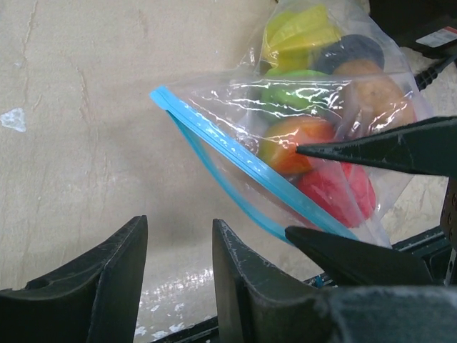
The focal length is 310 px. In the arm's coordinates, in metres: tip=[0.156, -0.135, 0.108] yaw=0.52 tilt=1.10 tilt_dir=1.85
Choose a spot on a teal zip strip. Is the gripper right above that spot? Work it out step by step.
Teal zip strip: pixel (189, 119)
Where the gripper would land: (127, 228)
Offset right in the picture ≈ 0.016 m
Offset up in the picture ≈ 0.064 m
Picture right, in the arm's axes = (cos(yaw), sin(yaw)) = (cos(0.52), sin(0.52)) = (0.868, 0.497)
Picture up, in the arm's axes = (-sin(yaw), cos(yaw)) = (-0.497, 0.868)
Move = offset right × picture right + offset up × picture up = 0.016 × (0.868, 0.497) + 0.064 × (-0.497, 0.868) = (-0.018, 0.064) m
Target = tip + move = (0.156, -0.135) + (-0.018, 0.064) = (0.138, -0.071) m
Length of the move = √((-0.018)² + 0.064²) = 0.066 m
Lined up (within 0.02 m)? 0.066 ≥ 0.02, so no
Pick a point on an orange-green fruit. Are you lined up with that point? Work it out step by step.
Orange-green fruit: pixel (303, 128)
Where the gripper would land: (127, 228)
Offset right in the picture ≈ 0.136 m
Offset up in the picture ≈ 0.086 m
Picture right, in the arm's axes = (cos(yaw), sin(yaw)) = (cos(0.52), sin(0.52)) = (0.868, 0.497)
Picture up, in the arm's axes = (-sin(yaw), cos(yaw)) = (-0.497, 0.868)
Move = offset right × picture right + offset up × picture up = 0.136 × (0.868, 0.497) + 0.086 × (-0.497, 0.868) = (0.075, 0.142) m
Target = tip + move = (0.156, -0.135) + (0.075, 0.142) = (0.231, 0.007) m
Length of the move = √(0.075² + 0.142²) = 0.161 m
Lined up (within 0.02 m)? 0.161 ≥ 0.02, so no
